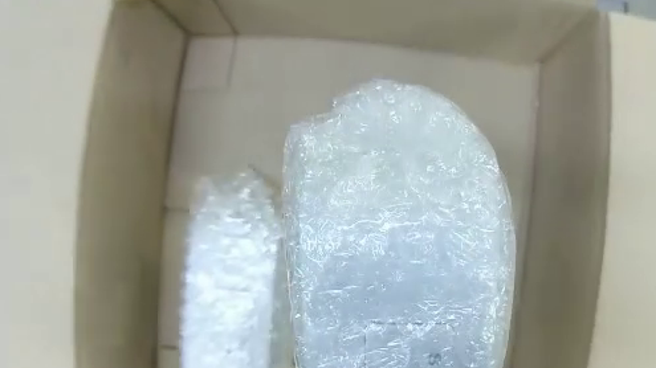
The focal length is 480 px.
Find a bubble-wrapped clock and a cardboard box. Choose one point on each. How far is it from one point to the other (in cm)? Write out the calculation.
Bubble-wrapped clock: at (396, 266), depth ≈ 10.3 cm
Cardboard box: at (569, 187), depth ≈ 24.6 cm
Gap across the image ≈ 11.0 cm
Depth gap = 24.6 - 10.3 = 14.3 cm
Straight-line distance = √(gap across the image² + depth gap²) = √(11.0² + 14.3²) = 18.0 cm
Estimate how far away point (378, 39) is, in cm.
29.2
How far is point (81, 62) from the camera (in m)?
0.198
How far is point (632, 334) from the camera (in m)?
0.204
